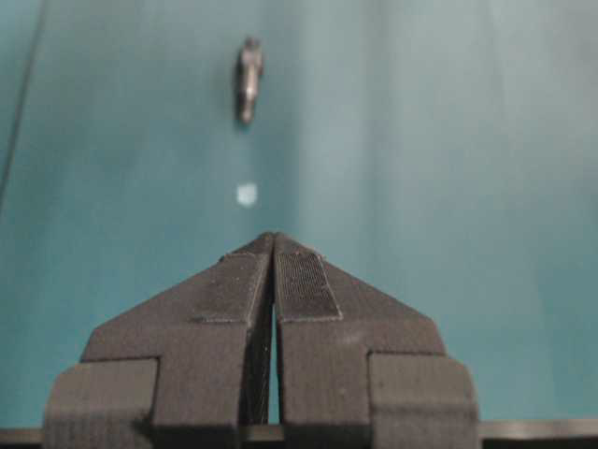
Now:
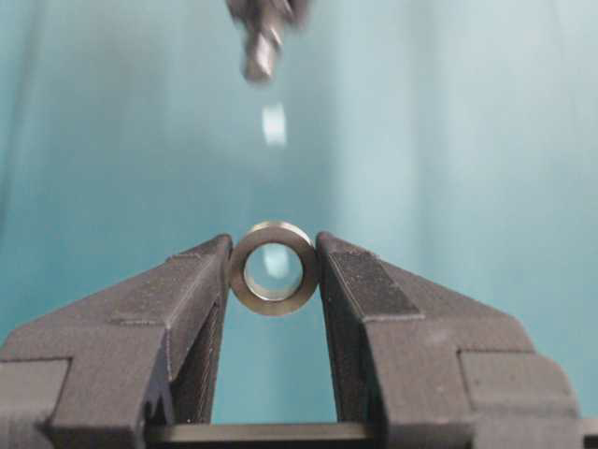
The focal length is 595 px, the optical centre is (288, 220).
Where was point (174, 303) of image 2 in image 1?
on the gripper
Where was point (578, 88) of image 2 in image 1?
[507, 57]
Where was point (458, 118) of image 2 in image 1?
[404, 77]
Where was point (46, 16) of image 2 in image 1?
out of view
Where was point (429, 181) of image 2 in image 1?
[377, 128]
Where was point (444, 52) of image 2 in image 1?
[395, 22]
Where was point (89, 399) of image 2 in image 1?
on the gripper
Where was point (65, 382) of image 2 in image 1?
on the gripper
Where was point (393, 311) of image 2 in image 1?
on the gripper
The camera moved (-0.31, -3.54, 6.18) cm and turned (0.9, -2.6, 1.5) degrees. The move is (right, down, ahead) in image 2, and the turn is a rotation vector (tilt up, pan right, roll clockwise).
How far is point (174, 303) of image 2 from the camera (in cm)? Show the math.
In image 1: it moves with the camera, so can't triangulate
Depth ≈ 10.4 cm
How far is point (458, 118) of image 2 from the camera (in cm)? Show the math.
In image 1: (404, 77)
Lens distortion: small
With the camera's turn undone = (404, 77) rotated by (-0.9, 2.6, -1.5) degrees = (428, 82)
Parallax in y = 82 - 118 = -36 px
Pixels from centre = 82 - 220 = -138 px
Depth = (focal length · move down - pixels from centre · move ahead) / parallax = (595 · (-3.54) - (-138) · 6.18) / (-36) = (-2106.3 - (-852.84)) / (-36) = -1253.46 / (-36) = 34.8 cm
